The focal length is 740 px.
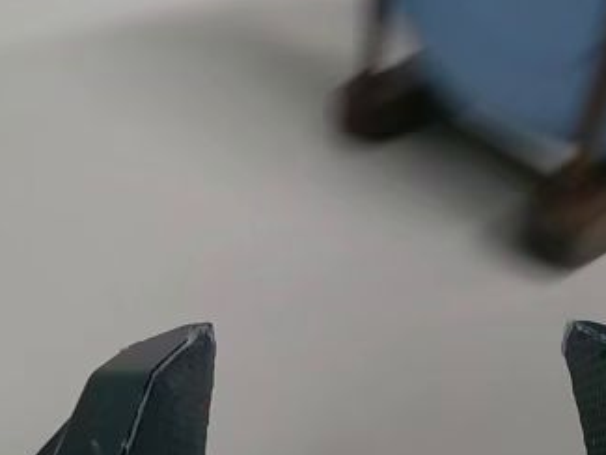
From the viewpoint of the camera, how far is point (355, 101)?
27.0 cm

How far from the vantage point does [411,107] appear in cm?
27.7

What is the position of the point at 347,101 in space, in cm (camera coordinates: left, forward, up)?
(-1.7, 27.3, 4.6)

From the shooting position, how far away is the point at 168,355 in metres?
0.083

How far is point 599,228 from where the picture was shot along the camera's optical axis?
22.2 centimetres

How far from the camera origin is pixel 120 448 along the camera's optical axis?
67 millimetres

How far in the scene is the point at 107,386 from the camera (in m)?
0.075

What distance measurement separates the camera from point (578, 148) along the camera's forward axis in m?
0.209

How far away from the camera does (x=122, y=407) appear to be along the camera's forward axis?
0.071 metres

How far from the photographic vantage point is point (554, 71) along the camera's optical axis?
20.6cm

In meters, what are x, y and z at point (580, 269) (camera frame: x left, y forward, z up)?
(-0.088, 0.229, -0.013)

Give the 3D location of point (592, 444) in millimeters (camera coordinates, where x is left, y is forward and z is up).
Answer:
(-38, 95, -29)
